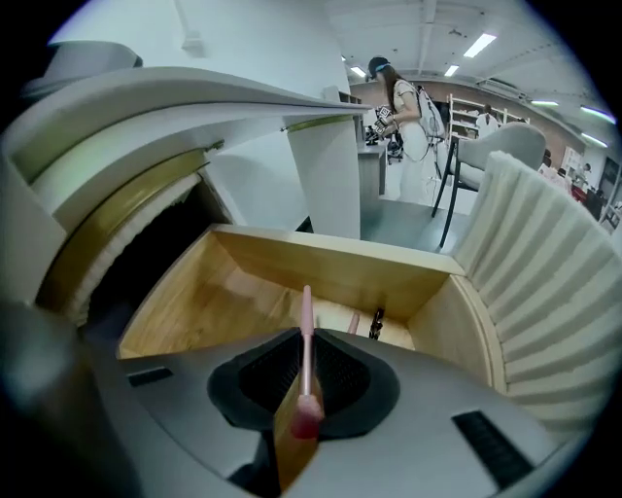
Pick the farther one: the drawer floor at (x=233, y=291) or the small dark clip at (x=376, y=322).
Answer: the drawer floor
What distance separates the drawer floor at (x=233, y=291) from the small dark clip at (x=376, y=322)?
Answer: 0.205 meters
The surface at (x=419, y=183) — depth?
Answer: 1.053 meters
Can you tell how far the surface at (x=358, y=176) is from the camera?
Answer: 0.582 meters
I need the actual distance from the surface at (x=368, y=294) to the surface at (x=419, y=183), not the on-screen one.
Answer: 1.482 meters
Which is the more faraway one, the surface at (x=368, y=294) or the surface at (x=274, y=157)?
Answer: the surface at (x=274, y=157)
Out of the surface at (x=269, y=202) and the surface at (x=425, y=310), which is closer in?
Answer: the surface at (x=425, y=310)
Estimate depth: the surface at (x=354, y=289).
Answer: 0.132 meters
